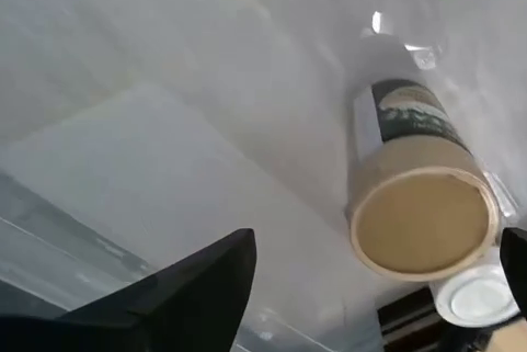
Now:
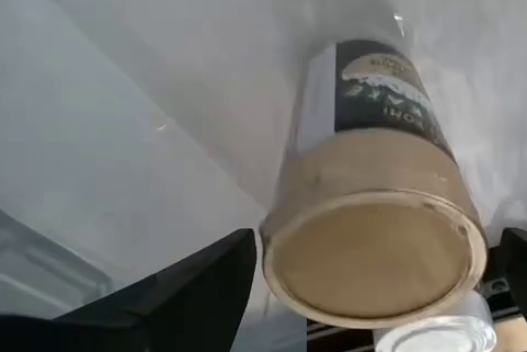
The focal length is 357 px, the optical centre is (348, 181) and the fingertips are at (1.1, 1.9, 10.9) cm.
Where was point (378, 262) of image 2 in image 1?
[425, 222]
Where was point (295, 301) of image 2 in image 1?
[373, 262]
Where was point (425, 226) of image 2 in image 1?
[452, 189]
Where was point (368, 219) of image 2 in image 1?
[414, 188]
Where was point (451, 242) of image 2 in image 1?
[472, 199]
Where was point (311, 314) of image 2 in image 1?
[384, 272]
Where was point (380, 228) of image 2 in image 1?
[422, 193]
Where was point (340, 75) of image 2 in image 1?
[378, 107]
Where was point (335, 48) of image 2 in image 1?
[371, 89]
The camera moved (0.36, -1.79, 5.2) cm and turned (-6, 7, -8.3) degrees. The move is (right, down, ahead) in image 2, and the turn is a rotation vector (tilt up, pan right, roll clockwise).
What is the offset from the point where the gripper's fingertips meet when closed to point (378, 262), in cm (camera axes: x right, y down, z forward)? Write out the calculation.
Match in image 1: (425, 222)
Lens distortion: small
Without the rotation = (425, 222) rotated by (6, -7, 8.3) degrees = (376, 191)
Shift in y = 191 − 262 = -71 px
Pixels from centre = 191 − 181 = 10 px
Depth = (focal length × move down − pixels from centre × move ahead) ÷ shift = (357 × (-1.79) − 10 × 5.2) ÷ (-71) = (-639.03 − 52) ÷ (-71) = -691.03 ÷ (-71) = 9.7 cm
Right of the camera = (x − centre x) × depth ÷ focal length = (378 − 348) × 9.7 ÷ 357 = 0.8 cm
Down from the camera = (y − centre y) × depth ÷ focal length = (262 − 181) × 9.7 ÷ 357 = 2.2 cm
From the fingertips = (right, down, depth) − fingertips = (0.8, 2.2, 9.7) − (1.1, 1.9, 10.9) = (-0.3, 0.3, -1.2) cm
Is that point where the fingertips would close? yes
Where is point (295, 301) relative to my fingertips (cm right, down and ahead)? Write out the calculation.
Match in image 1: (373, 262)
Lens distortion: small
Without the rotation = (373, 262) rotated by (6, -7, 8.3) degrees = (320, 223)
Shift in y = 223 − 301 = -78 px
Pixels from centre = 223 − 181 = 42 px
Depth = (focal length × move down − pixels from centre × move ahead) ÷ shift = (357 × (-1.79) − 42 × 5.2) ÷ (-78) = (-639.03 − 218.4) ÷ (-78) = -857.43 ÷ (-78) = 11.0 cm
Right of the camera = (x − centre x) × depth ÷ focal length = (295 − 348) × 11.0 ÷ 357 = -1.6 cm
Down from the camera = (y − centre y) × depth ÷ focal length = (301 − 181) × 11.0 ÷ 357 = 3.7 cm
From the fingertips = (right, down, depth) − fingertips = (-1.6, 3.7, 11.0) − (1.1, 1.9, 10.9) = (-2.7, 1.8, 0.1) cm
Is that point where the fingertips would close? maybe
